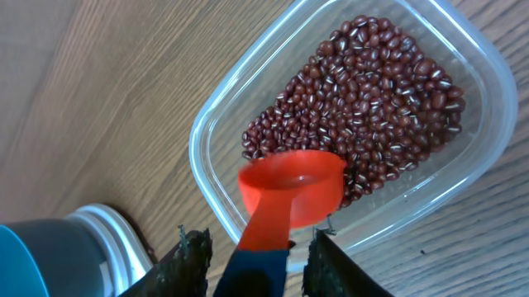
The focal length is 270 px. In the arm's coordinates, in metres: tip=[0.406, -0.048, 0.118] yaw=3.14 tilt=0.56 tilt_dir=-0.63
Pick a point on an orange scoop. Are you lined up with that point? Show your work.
Orange scoop: pixel (291, 181)
Spot straight below the gripper: (337, 177)
Error right in the picture ≈ -0.015 m
Error up in the picture ≈ 0.007 m
Picture right, in the arm's axes = (cos(yaw), sin(yaw)) = (cos(3.14), sin(3.14)) = (-1.000, 0.002)
Picture up, in the arm's axes = (-sin(yaw), cos(yaw)) = (-0.002, -1.000)
Move = error right × picture right + error up × picture up = -0.015 × (-1.000, 0.002) + 0.007 × (-0.002, -1.000) = (0.015, -0.007) m
Goal = tip + move = (0.406, -0.048) + (0.015, -0.007) = (0.421, -0.055) m
Length of the move = √(0.015² + (-0.007)²) = 0.017 m
Lined up (within 0.02 m)? 0.017 < 0.02, so yes
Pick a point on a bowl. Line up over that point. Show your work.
Bowl: pixel (450, 41)
Spot straight below the gripper: (337, 177)
Error right in the picture ≈ 0.058 m
Error up in the picture ≈ 0.077 m
Picture right, in the arm's axes = (cos(yaw), sin(yaw)) = (cos(3.14), sin(3.14)) = (-1.000, 0.002)
Picture up, in the arm's axes = (-sin(yaw), cos(yaw)) = (-0.002, -1.000)
Move = error right × picture right + error up × picture up = 0.058 × (-1.000, 0.002) + 0.077 × (-0.002, -1.000) = (-0.058, -0.077) m
Goal = tip + move = (0.406, -0.048) + (-0.058, -0.077) = (0.348, -0.125) m
Length of the move = √((-0.058)² + (-0.077)²) = 0.096 m
Lined up before the move (within 0.02 m)? 0.096 ≥ 0.02, so no
